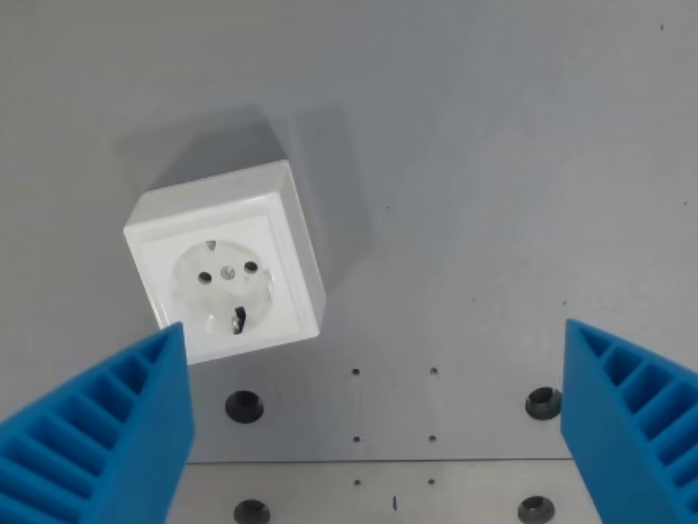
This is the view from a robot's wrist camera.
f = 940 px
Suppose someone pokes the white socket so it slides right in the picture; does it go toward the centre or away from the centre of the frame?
toward the centre
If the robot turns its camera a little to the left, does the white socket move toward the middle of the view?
yes
